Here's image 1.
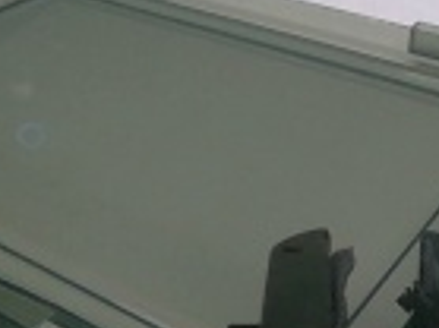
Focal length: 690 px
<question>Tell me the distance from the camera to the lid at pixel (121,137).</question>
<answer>19.1 cm</answer>
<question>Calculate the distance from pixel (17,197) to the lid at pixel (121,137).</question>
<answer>3.1 cm</answer>
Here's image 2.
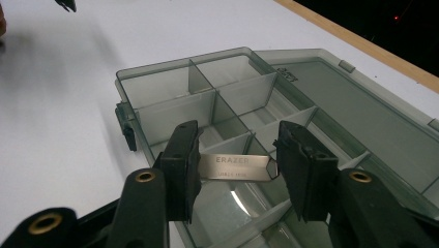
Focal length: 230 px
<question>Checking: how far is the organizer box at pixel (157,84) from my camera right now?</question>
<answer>19.8 cm</answer>
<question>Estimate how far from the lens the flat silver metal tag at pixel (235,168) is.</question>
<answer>9.1 cm</answer>
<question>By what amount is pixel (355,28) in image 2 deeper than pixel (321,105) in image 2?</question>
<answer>104.4 cm</answer>
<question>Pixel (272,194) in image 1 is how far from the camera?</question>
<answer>16.5 cm</answer>
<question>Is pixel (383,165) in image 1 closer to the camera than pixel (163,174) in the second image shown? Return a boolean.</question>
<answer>false</answer>
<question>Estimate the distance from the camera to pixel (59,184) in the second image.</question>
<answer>15.5 cm</answer>
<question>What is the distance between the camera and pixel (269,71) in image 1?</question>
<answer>20.6 cm</answer>
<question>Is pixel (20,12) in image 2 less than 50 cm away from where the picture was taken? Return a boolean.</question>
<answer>true</answer>
